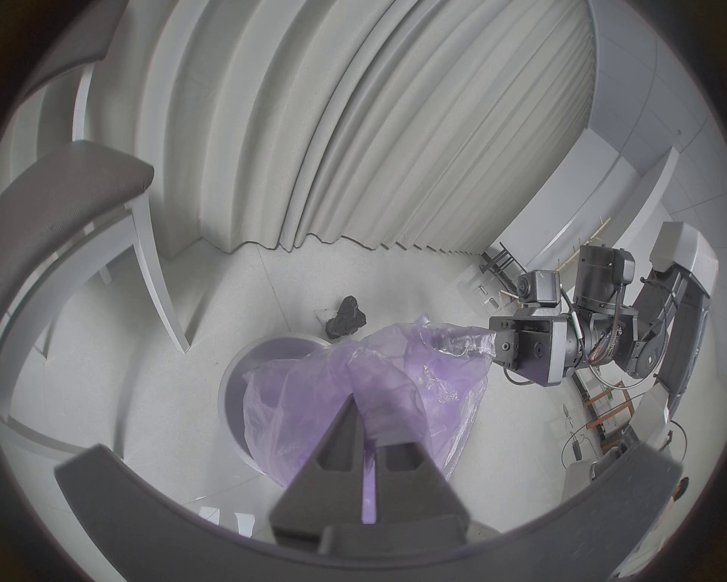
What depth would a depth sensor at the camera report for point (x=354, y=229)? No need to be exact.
98 centimetres

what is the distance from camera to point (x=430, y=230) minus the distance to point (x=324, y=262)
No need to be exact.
45 centimetres

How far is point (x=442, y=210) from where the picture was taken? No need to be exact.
117 centimetres

